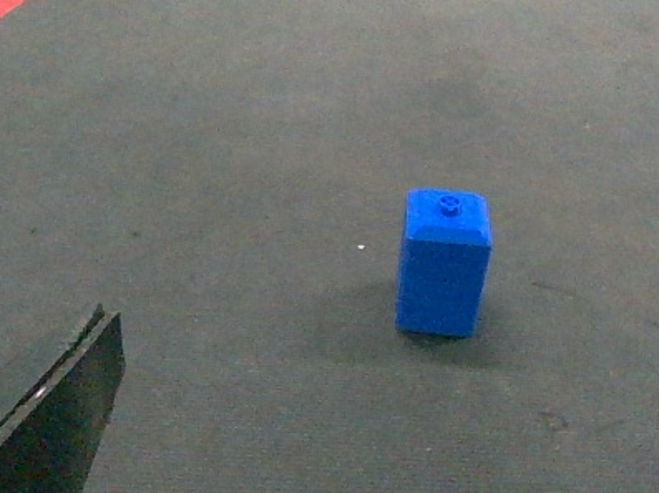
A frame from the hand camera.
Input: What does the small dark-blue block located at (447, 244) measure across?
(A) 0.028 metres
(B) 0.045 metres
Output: B
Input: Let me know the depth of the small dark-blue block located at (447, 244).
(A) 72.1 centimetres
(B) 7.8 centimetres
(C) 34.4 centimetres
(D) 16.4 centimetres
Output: C
